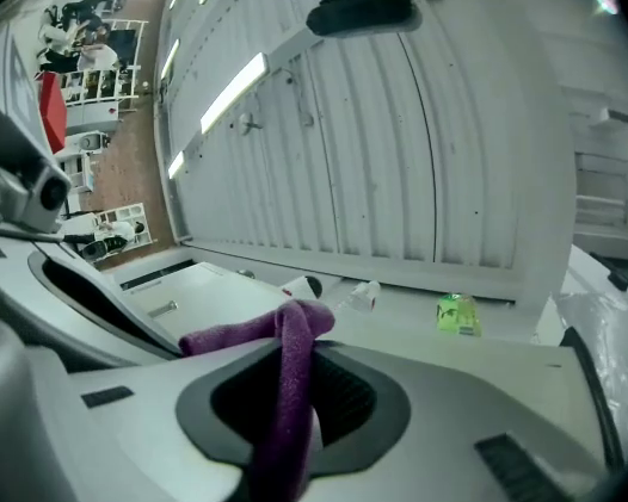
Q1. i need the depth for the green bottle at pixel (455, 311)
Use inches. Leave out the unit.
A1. 9.5

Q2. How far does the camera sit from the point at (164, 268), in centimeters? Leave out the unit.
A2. 289.1

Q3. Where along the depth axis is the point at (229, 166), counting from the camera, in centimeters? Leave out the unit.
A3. 203.5

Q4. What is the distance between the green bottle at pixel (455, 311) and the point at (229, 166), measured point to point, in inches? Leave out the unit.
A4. 98.8

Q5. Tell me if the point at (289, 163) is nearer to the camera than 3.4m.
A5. yep

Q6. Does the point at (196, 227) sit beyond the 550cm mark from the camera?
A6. nope

